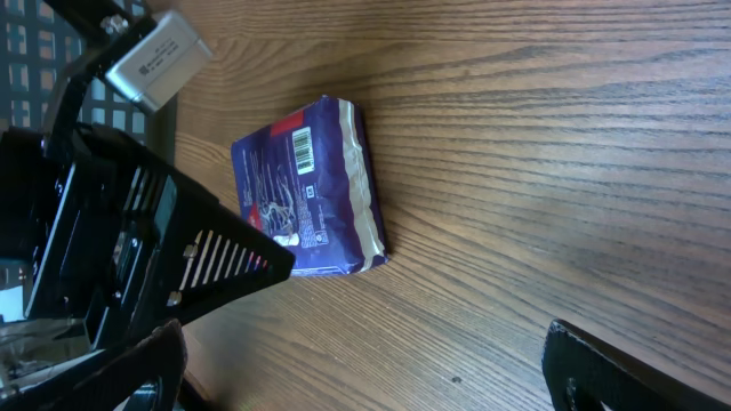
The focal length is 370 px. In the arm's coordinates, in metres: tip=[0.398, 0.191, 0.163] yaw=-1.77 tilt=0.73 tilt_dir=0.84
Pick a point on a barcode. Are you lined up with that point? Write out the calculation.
Barcode: pixel (300, 136)
Where the gripper would land if lowered straight down: (531, 243)
Offset right in the picture ≈ -0.147 m
Offset up in the picture ≈ 0.069 m
Picture right, in the arm's axes = (cos(yaw), sin(yaw)) = (cos(-1.77), sin(-1.77)) = (-0.198, -0.980)
Picture up, in the arm's axes = (-sin(yaw), cos(yaw)) = (0.980, -0.198)
Move = offset right × picture right + offset up × picture up = -0.147 × (-0.198, -0.980) + 0.069 × (0.980, -0.198) = (0.097, 0.130) m
Goal = tip + move = (0.398, 0.191) + (0.097, 0.130) = (0.495, 0.321) m
Length of the move = √(0.097² + 0.130²) = 0.162 m
Lined up (within 0.02 m)? 0.162 ≥ 0.02, so no
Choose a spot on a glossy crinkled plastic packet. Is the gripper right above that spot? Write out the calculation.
Glossy crinkled plastic packet: pixel (308, 201)
Where the gripper would land if lowered straight down: (531, 243)
Offset right in the picture ≈ -0.139 m
Offset up in the picture ≈ 0.022 m
Picture right, in the arm's axes = (cos(yaw), sin(yaw)) = (cos(-1.77), sin(-1.77)) = (-0.198, -0.980)
Picture up, in the arm's axes = (-sin(yaw), cos(yaw)) = (0.980, -0.198)
Move = offset right × picture right + offset up × picture up = -0.139 × (-0.198, -0.980) + 0.022 × (0.980, -0.198) = (0.049, 0.132) m
Goal = tip + move = (0.398, 0.191) + (0.049, 0.132) = (0.447, 0.323) m
Length of the move = √(0.049² + 0.132²) = 0.141 m
Lined up (within 0.02 m)? 0.141 ≥ 0.02, so no
